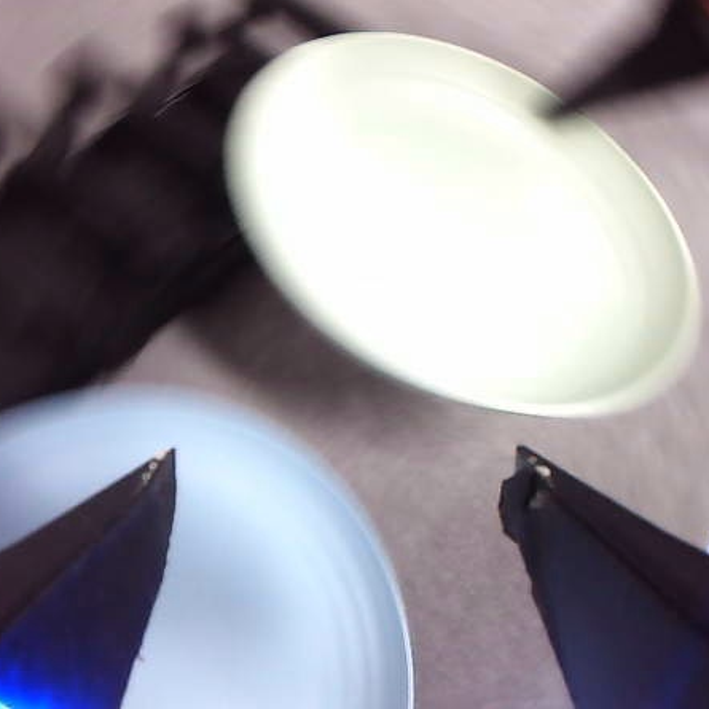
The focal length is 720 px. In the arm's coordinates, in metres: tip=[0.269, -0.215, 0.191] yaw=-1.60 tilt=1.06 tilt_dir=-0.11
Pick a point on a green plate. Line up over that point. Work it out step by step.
Green plate: at (461, 222)
Spot straight below the gripper: (276, 706)
Error right in the image ≈ 0.071 m
Error up in the image ≈ 0.194 m
Image right, in the arm's axes = (cos(yaw), sin(yaw)) = (cos(-1.60), sin(-1.60)) = (-0.029, -1.000)
Image up, in the arm's axes = (-sin(yaw), cos(yaw)) = (1.000, -0.029)
Move = error right × image right + error up × image up = 0.071 × (-0.029, -1.000) + 0.194 × (1.000, -0.029) = (0.192, -0.077) m
Goal = tip + move = (0.269, -0.215) + (0.192, -0.077) = (0.461, -0.292) m
Distance to move = √(0.192² + (-0.077)²) = 0.207 m
Lined up before the move (within 0.02 m)? 0.207 ≥ 0.02, so no
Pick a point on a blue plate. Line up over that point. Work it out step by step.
Blue plate: at (268, 582)
Spot straight below the gripper: (276, 706)
Error right in the image ≈ -0.005 m
Error up in the image ≈ 0.046 m
Image right, in the arm's axes = (cos(yaw), sin(yaw)) = (cos(-1.60), sin(-1.60)) = (-0.029, -1.000)
Image up, in the arm's axes = (-sin(yaw), cos(yaw)) = (1.000, -0.029)
Move = error right × image right + error up × image up = -0.005 × (-0.029, -1.000) + 0.046 × (1.000, -0.029) = (0.046, 0.004) m
Goal = tip + move = (0.269, -0.215) + (0.046, 0.004) = (0.315, -0.211) m
Distance to move = √(0.046² + 0.004²) = 0.046 m
Lined up before the move (within 0.02 m)? 0.046 ≥ 0.02, so no
